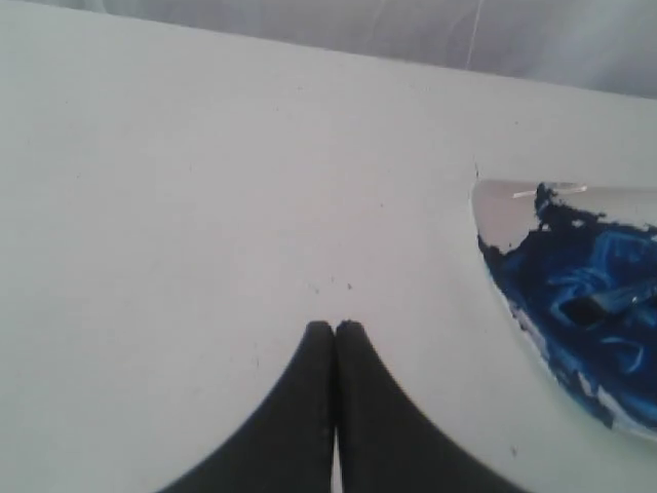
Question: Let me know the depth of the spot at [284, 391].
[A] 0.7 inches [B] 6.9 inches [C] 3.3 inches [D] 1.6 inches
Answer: [C]

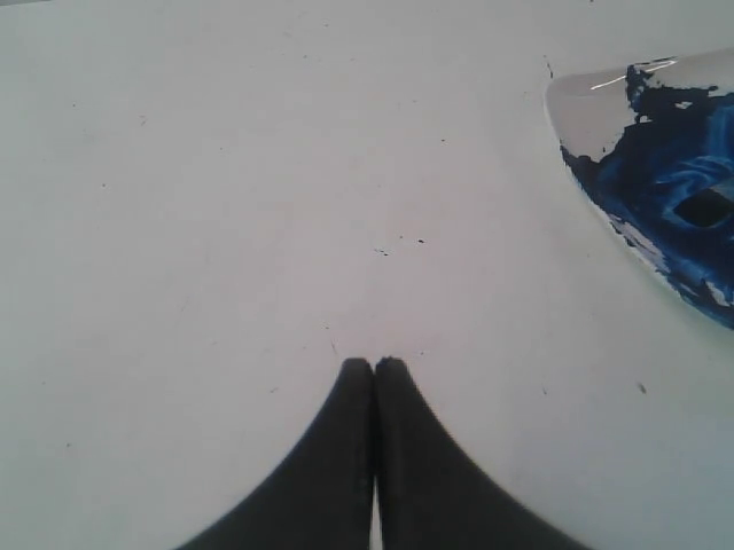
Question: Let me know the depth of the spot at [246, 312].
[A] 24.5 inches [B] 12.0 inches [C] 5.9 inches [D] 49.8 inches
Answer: [B]

